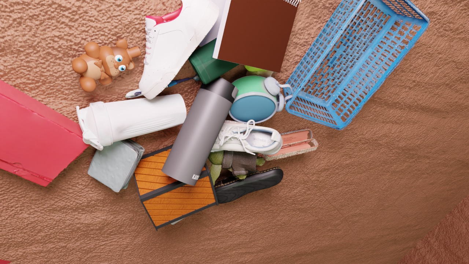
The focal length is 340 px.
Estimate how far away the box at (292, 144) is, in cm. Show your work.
Edge pixels: (258, 155), (316, 141)
Physical span across the view ≈ 18.1 cm
Span in pixels = √((316 − 258)² + (155 − 141)²) = 60 px
Distance from the camera = focal length × physical span ÷ span in pixels = 340 × 18.1 ÷ 60 = 102.6 cm
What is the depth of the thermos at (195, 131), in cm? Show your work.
Edge pixels: (223, 78), (175, 179)
Physical span across the view ≈ 25.1 cm
Span in pixels = √((223 − 175)² + (179 − 78)²) = 112 px
Distance from the camera = focal length × physical span ÷ span in pixels = 340 × 25.1 ÷ 112 = 76.2 cm
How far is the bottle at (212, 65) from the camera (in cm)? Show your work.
Edge pixels: (203, 84), (236, 63)
Physical span across the view ≈ 8.2 cm
Span in pixels = √((236 − 203)² + (84 − 63)²) = 39 px
Distance from the camera = focal length × physical span ÷ span in pixels = 340 × 8.2 ÷ 39 = 71.5 cm
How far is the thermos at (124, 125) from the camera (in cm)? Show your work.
Edge pixels: (81, 130), (185, 104)
Physical span across the view ≈ 23.3 cm
Span in pixels = √((185 − 81)² + (130 − 104)²) = 107 px
Distance from the camera = focal length × physical span ÷ span in pixels = 340 × 23.3 ÷ 107 = 74.0 cm
